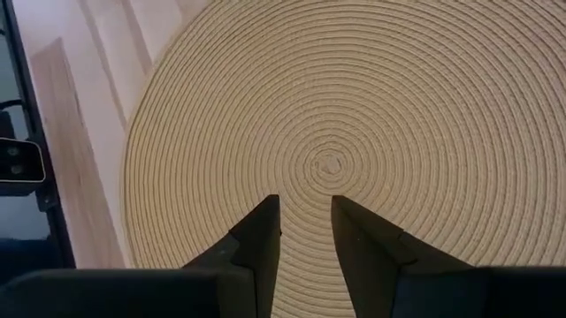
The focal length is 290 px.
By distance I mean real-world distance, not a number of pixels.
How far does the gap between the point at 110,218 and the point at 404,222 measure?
0.245 metres

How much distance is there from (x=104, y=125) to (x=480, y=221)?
0.315m

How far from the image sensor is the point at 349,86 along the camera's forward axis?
0.699ft

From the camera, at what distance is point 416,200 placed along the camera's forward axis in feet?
0.627

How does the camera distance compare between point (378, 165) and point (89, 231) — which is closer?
point (378, 165)

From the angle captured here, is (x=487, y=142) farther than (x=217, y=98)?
No

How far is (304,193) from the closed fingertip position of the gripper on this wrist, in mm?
103

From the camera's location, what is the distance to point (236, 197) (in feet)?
0.740

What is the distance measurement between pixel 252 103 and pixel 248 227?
0.551 ft

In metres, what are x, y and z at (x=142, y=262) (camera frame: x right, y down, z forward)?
(-0.116, 0.085, 0.240)

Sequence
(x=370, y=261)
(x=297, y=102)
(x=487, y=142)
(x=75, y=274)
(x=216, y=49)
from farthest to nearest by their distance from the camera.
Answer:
(x=216, y=49), (x=297, y=102), (x=487, y=142), (x=370, y=261), (x=75, y=274)

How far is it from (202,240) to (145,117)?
12.1cm

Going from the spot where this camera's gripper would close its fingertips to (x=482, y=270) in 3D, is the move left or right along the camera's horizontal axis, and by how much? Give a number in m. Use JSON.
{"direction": "right", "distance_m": 0.017}

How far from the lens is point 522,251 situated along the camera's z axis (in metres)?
0.172

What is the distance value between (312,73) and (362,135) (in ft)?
0.201

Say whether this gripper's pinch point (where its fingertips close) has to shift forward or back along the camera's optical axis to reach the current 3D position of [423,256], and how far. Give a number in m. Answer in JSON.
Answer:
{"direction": "back", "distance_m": 0.047}

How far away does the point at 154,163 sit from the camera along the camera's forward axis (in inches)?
9.82

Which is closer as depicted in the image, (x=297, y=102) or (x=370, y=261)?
(x=370, y=261)

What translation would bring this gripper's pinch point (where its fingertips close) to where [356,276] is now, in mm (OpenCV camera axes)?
(11, 15, -25)

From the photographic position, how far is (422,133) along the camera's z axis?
0.644ft

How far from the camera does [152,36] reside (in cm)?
27.0

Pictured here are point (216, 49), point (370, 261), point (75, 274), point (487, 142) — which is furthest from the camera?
point (216, 49)

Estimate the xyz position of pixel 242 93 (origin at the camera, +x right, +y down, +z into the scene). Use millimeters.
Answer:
(-32, -55, 238)

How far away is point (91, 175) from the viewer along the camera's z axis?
27.0cm

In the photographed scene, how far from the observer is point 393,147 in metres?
0.200

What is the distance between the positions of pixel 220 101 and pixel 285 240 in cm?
12.4

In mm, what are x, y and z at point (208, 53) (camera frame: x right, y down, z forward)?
(-64, -93, 250)
